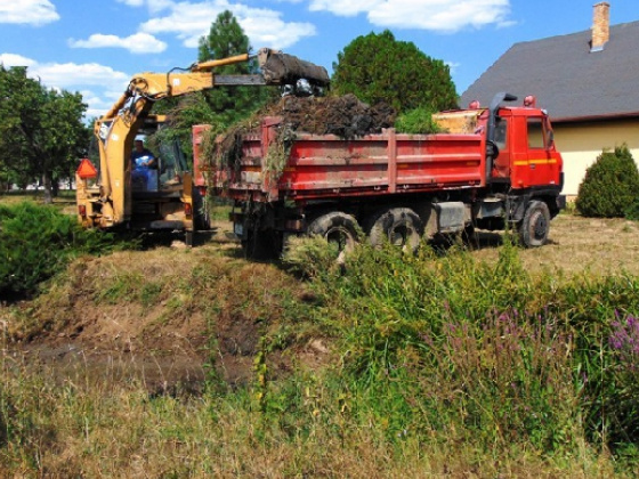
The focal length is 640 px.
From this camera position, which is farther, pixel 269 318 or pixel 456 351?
pixel 269 318

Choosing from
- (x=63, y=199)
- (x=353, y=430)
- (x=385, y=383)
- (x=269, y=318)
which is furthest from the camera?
(x=63, y=199)

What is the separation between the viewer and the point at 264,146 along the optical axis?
326 inches

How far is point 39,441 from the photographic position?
416 cm

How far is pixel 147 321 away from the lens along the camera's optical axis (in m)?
8.69

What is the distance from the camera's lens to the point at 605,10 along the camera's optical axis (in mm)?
24319

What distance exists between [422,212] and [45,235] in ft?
19.7

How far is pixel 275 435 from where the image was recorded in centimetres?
406

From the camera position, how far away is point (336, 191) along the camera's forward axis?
8.90 m

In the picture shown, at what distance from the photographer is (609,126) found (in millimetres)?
21023

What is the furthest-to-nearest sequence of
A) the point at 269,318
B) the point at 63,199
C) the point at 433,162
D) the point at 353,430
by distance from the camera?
the point at 63,199
the point at 433,162
the point at 269,318
the point at 353,430

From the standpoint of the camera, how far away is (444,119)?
1200 centimetres

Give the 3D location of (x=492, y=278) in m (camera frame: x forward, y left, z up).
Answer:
(5.46, -1.47, -0.33)

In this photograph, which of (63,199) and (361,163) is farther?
(63,199)

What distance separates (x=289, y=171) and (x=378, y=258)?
2243mm

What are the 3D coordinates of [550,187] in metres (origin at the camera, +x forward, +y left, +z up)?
(12.80, -4.61, 1.04)

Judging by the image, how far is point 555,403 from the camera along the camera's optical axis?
13.1ft

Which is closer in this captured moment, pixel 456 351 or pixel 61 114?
pixel 456 351

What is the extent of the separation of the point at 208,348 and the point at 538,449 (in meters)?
4.11

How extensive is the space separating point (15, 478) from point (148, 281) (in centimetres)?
573

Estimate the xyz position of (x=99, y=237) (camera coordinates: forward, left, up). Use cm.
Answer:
(1062, 361, 3)

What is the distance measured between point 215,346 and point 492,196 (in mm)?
6677

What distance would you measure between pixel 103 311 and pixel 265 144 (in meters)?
3.31
